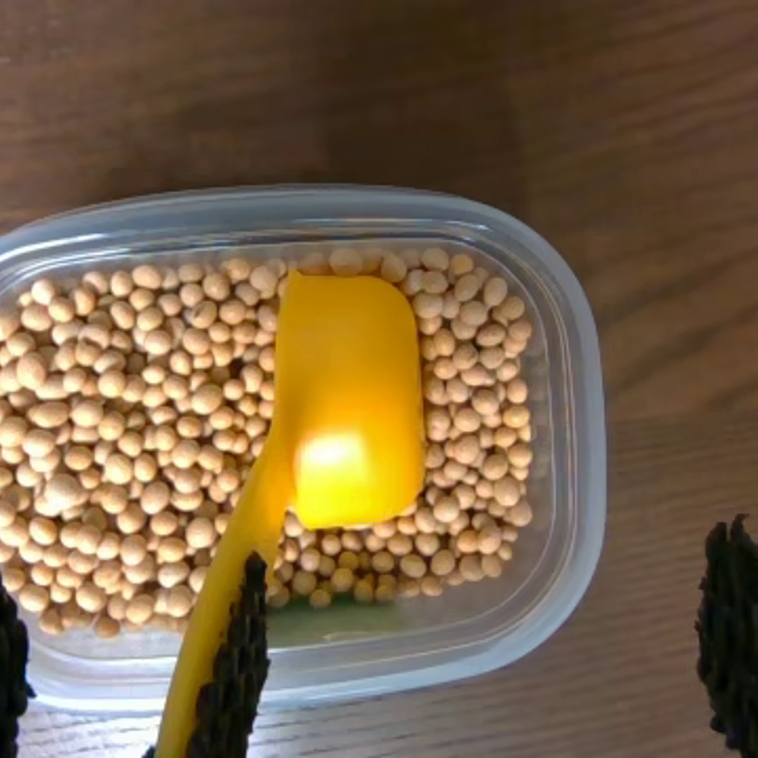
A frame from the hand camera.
**What translation of the gripper, in its own frame, lands the fingertips on the bowl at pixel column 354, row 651? A rough figure will do. Say it as you would aloud.**
right: three millimetres, down: fifty-nine millimetres, forward: fifty-two millimetres

**How far in the gripper's pointing direction does the yellow scoop lie beyond the fingertips? A rough figure will do. Say it as you would aloud.**
fifty-seven millimetres

